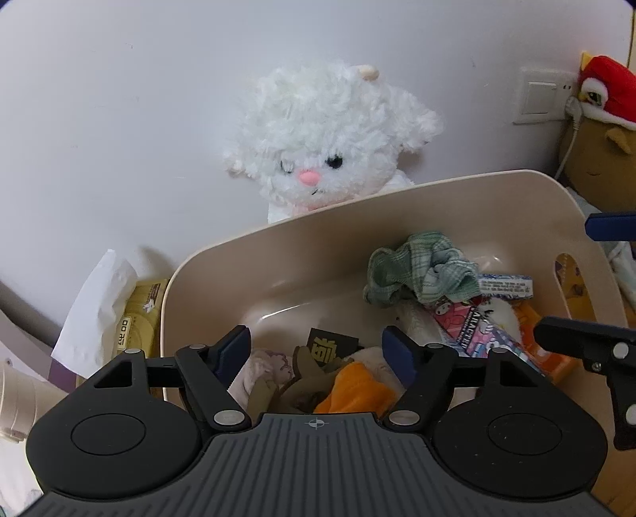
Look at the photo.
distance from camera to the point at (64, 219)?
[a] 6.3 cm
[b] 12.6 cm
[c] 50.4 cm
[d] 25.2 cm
d
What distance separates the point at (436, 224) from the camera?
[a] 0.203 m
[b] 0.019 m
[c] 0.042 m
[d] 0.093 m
a
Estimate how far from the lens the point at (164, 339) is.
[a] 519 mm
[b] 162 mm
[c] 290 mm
b
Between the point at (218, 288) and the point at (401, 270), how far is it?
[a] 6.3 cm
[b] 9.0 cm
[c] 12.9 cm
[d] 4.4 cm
c
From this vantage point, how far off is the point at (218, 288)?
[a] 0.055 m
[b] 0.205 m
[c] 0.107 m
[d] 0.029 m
b
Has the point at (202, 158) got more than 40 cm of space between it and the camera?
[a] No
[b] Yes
a
